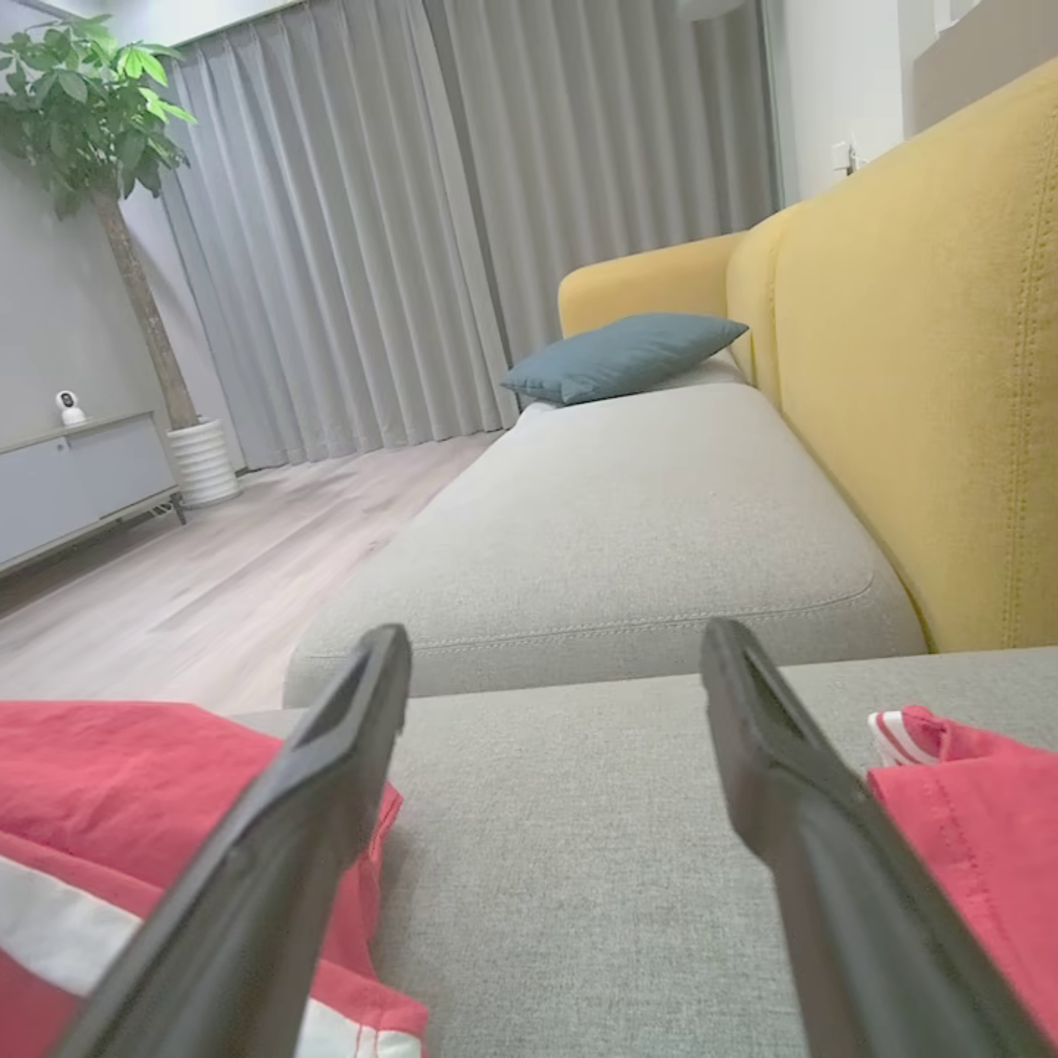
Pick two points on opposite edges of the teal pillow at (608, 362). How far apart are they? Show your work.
Real span ~ 51.7 cm
Endpoints: (520, 394), (730, 320)
Apparent span = sqrt((730 - 520)**2 + (394 - 320)**2) = 223 px
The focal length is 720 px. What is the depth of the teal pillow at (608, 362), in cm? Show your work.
Depth = focal length * real span / apparent span = 720 * 51.7 / 223 = 166.9 cm
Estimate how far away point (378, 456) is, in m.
3.77
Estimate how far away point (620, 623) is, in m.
0.58
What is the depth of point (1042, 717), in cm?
31.0
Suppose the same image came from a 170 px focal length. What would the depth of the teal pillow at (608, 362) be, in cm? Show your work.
Depth = focal length * real span / apparent span = 170 * 51.7 / 223 = 39.4 cm
